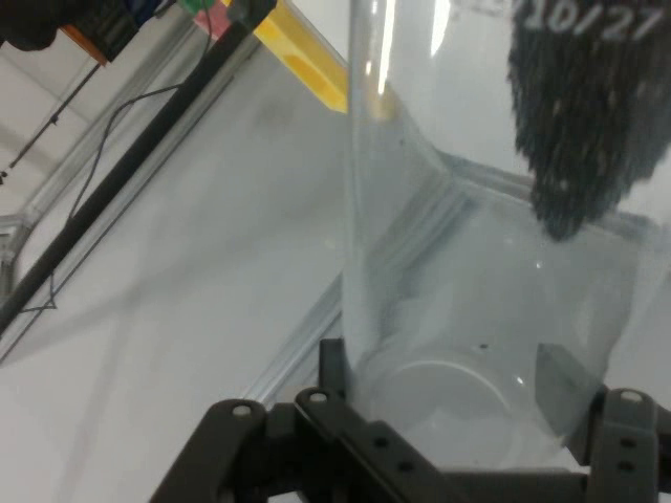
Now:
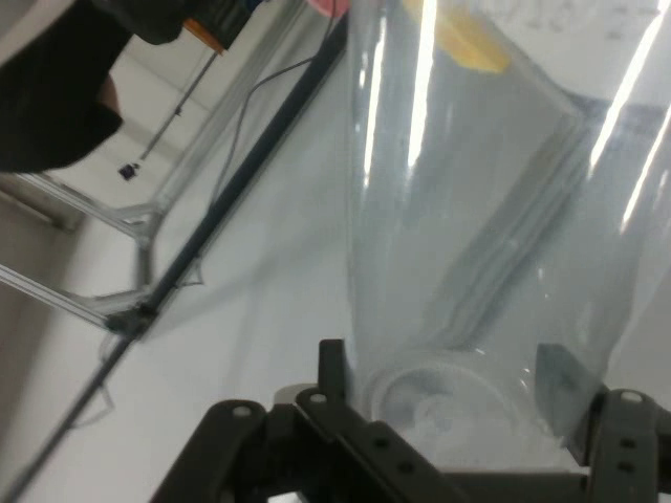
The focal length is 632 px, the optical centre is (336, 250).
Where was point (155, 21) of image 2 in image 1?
[26, 28]
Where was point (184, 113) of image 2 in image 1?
[60, 122]
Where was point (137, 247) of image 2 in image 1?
[1, 262]
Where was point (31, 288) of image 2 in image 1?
out of view
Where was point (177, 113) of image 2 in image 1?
[53, 122]
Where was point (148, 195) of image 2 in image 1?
[15, 206]
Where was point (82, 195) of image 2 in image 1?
out of view
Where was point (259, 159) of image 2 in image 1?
[121, 181]
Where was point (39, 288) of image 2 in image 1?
out of view
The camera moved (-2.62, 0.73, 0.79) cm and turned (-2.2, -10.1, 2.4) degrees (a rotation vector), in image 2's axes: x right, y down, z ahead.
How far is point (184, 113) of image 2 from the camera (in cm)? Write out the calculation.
In image 1: (60, 122)
Lens distortion: small
Without the rotation = (60, 122) rotated by (2.2, 10.1, -2.4) degrees = (178, 114)
Shift in x = 178 - 184 = -6 px, too small to triangulate
Estimated depth ≈ 502.5 cm
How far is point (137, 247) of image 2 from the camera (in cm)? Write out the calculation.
In image 1: (1, 262)
Lens distortion: small
Without the rotation = (1, 262) rotated by (2.2, 10.1, -2.4) degrees = (133, 248)
Shift in x = 133 - 137 = -4 px, too small to triangulate
Estimated depth ≈ 464.3 cm
